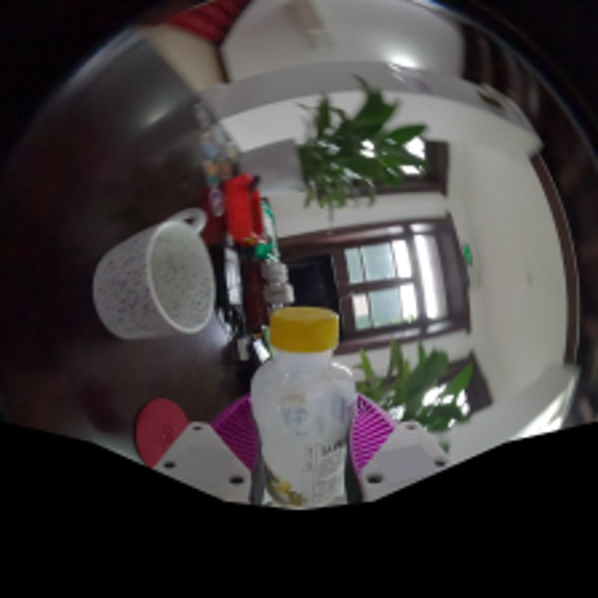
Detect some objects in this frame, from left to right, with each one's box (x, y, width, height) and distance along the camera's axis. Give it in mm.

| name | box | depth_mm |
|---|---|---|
| white speckled mug | [93, 208, 123, 131] | 209 |
| red round coaster | [136, 398, 54, 69] | 181 |
| red container | [224, 174, 40, 72] | 421 |
| black monitor | [283, 254, 56, 58] | 1002 |
| green potted plant | [299, 75, 128, 144] | 483 |
| green potted plant | [358, 342, 115, 96] | 535 |

